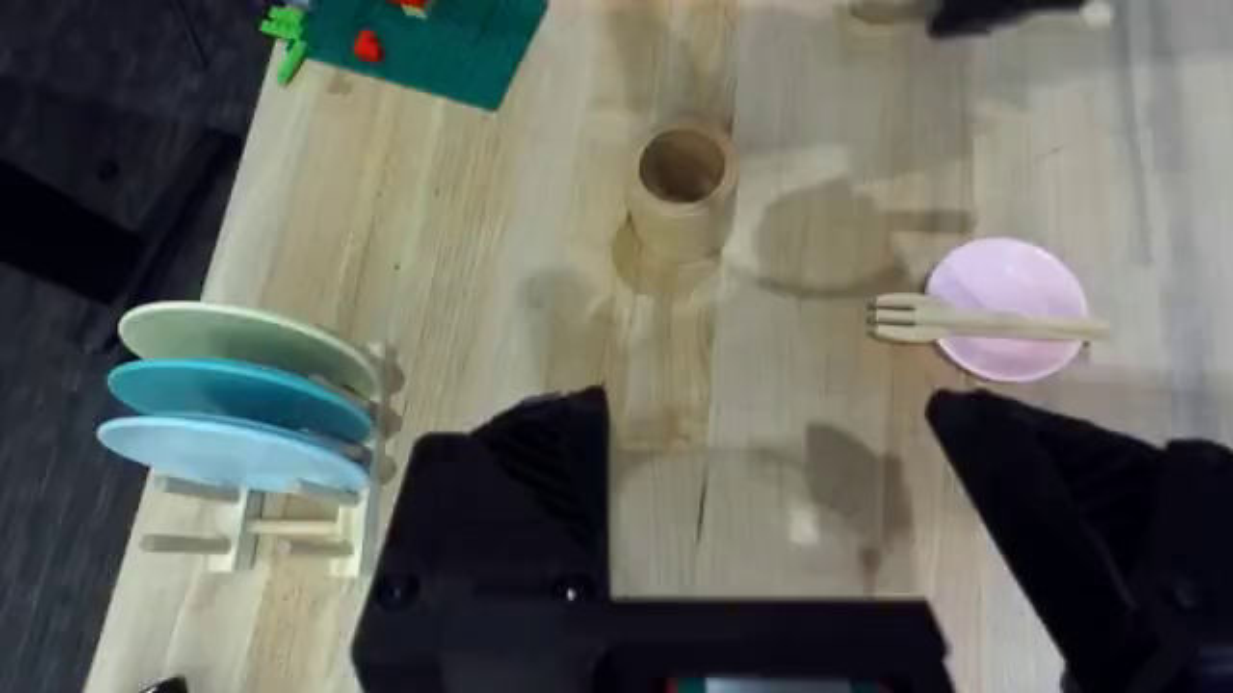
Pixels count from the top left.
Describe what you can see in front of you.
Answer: You are looking down past your black gripper at a light wooden tabletop. On the left is a rack holding three plates in pale green, teal and light blue, with a wooden cup near the middle and a wooden fork lying across a small pink plate on the right. Part of a green baseplate with a few red bricks shows at the top left, and a dark floor is visible beyond the table's edge.
Do you know how wide the container at pixel [679, 183] is? Roughly is fine. Don't use digits.
Answer: five centimetres
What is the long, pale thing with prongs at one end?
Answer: A wooden fork
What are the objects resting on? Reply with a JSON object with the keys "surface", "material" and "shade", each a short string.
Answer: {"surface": "tabletop", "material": "wood", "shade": "light"}
